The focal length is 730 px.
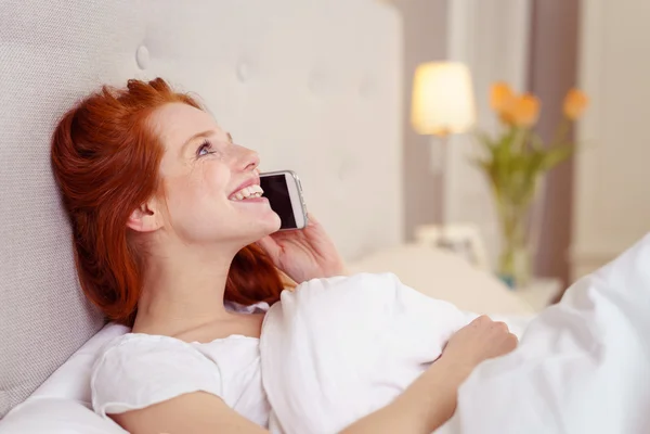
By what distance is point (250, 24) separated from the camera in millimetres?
1258

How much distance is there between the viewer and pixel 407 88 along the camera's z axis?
2752 mm

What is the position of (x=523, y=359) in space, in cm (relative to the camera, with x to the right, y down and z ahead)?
(19, 14, 69)

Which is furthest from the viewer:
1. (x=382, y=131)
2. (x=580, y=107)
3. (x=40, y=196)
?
(x=580, y=107)

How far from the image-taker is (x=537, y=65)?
3252mm

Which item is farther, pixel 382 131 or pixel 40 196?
pixel 382 131

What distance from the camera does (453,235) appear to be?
2350 mm

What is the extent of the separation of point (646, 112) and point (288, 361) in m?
2.65

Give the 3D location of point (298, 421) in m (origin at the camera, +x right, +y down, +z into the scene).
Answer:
(-0.03, 0.21, 0.75)

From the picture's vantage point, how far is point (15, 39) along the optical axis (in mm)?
794

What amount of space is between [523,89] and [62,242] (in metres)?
2.70

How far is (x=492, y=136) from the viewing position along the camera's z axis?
3.00m

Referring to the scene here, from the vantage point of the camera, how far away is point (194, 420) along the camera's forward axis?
701mm

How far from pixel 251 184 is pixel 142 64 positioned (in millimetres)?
280

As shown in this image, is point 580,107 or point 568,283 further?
point 568,283

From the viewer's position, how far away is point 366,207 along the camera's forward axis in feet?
5.73

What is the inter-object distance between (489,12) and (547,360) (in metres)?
2.48

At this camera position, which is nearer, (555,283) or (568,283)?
(555,283)

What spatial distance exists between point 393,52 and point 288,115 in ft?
2.28

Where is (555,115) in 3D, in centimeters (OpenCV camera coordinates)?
(103, -45, 325)

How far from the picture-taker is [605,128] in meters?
3.04

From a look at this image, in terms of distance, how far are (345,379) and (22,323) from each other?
1.18 ft

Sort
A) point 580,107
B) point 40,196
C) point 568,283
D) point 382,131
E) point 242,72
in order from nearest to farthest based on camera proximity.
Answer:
point 40,196 → point 242,72 → point 382,131 → point 580,107 → point 568,283
